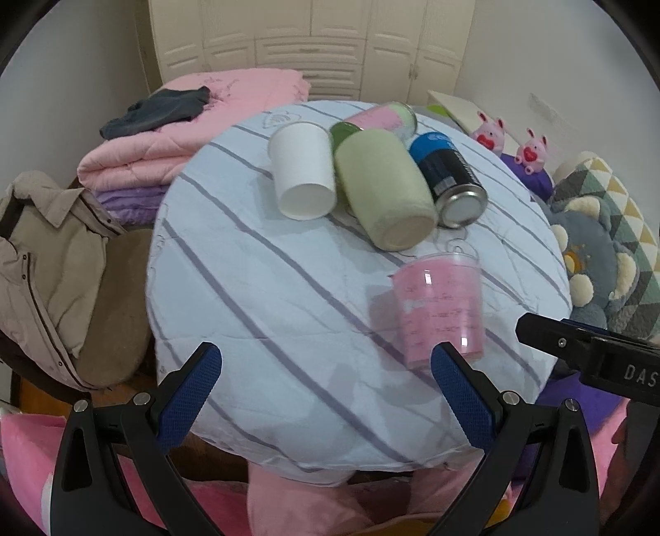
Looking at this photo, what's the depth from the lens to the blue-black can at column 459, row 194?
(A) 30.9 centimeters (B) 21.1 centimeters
(B)
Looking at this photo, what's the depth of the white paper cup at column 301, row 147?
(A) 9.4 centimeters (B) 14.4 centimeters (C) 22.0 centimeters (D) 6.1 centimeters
(C)
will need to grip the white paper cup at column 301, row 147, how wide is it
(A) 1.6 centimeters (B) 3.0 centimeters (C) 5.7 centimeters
(C)
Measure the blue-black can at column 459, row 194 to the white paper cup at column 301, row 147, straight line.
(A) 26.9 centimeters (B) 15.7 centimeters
(B)
